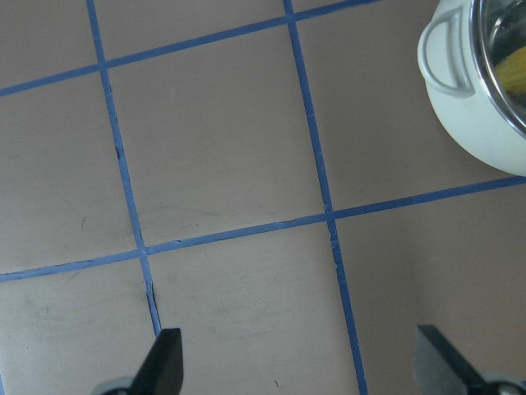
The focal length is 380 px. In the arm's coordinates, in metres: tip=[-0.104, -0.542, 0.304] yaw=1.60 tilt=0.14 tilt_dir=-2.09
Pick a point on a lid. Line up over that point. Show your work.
Lid: pixel (497, 29)
Where the gripper would land: (305, 238)
Gap right in the picture ≈ 0.201 m
Gap up in the picture ≈ 0.224 m
Picture right, in the arm's axes = (cos(yaw), sin(yaw)) = (cos(1.60), sin(1.60)) = (-0.029, 1.000)
Picture up, in the arm's axes = (-sin(yaw), cos(yaw)) = (-1.000, -0.029)
Move = gap right × picture right + gap up × picture up = 0.201 × (-0.029, 1.000) + 0.224 × (-1.000, -0.029) = (-0.230, 0.195) m
Goal = tip + move = (-0.104, -0.542) + (-0.230, 0.195) = (-0.334, -0.347) m
Distance to move = √((-0.230)² + 0.195²) = 0.302 m
Lined up before the move (within 0.02 m)? 0.302 ≥ 0.02, so no
